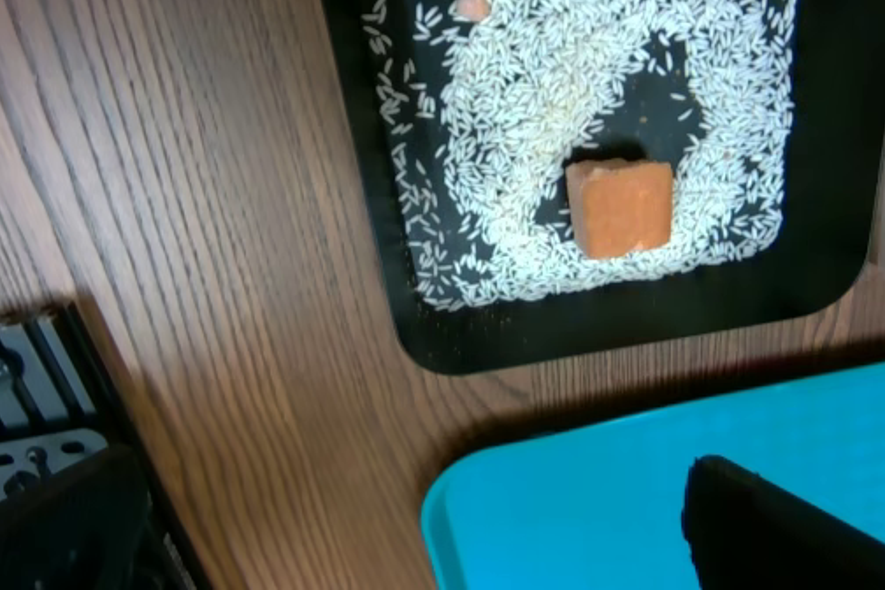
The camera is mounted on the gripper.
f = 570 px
[request] Can you estimate how wide the small orange food cube at pixel (618,192) actually is? [mm]
[reply] Around 39 mm
[request] Between the small orange food cube at pixel (618,192) and the black tray at pixel (771,288), which is nearer the lens?
[reply] The small orange food cube
